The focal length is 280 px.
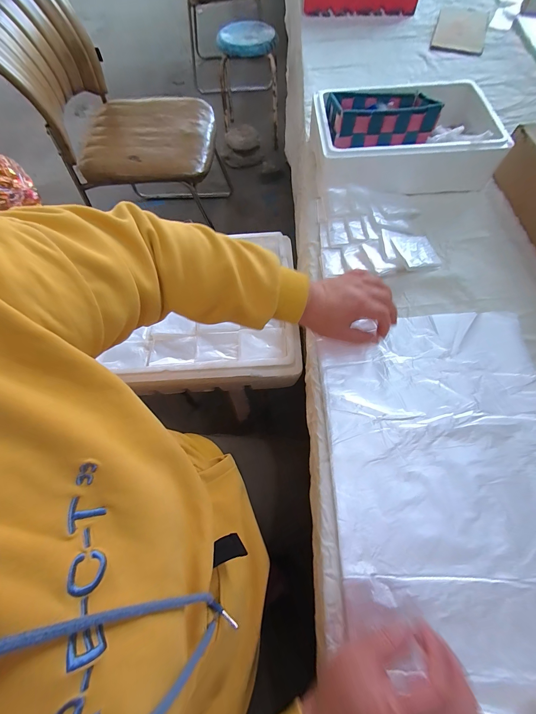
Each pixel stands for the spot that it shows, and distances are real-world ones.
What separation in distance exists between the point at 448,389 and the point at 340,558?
0.265 meters

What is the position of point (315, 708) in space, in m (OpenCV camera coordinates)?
(0.043, 0.318, 0.252)

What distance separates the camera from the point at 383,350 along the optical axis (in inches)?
16.64

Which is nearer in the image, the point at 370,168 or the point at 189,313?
the point at 189,313

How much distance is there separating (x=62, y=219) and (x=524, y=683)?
0.616m

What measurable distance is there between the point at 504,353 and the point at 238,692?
55.3cm

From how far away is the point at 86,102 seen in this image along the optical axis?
1.521 m

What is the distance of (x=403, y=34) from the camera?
745 millimetres

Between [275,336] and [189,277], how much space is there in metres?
0.253

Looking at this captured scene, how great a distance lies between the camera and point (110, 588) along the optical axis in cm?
17.5

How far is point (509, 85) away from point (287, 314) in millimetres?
825

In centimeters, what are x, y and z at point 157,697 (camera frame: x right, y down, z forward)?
(-7.1, 21.7, 17.8)

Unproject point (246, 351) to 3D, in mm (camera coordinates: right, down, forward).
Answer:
(-39, -10, 520)

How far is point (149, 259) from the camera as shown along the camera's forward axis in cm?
26.8

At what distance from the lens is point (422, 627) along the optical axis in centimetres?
25.8

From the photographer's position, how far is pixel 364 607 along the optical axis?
1.028 feet

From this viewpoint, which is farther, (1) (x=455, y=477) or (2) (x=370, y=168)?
(2) (x=370, y=168)

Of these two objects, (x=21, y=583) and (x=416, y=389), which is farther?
(x=416, y=389)

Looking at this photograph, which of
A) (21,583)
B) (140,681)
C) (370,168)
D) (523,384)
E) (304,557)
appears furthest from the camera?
(304,557)

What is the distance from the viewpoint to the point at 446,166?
48.2 cm

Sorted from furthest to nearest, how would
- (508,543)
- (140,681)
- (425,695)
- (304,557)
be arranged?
1. (304,557)
2. (508,543)
3. (425,695)
4. (140,681)

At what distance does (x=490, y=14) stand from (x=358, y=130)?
0.729m

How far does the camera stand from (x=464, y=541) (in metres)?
0.335
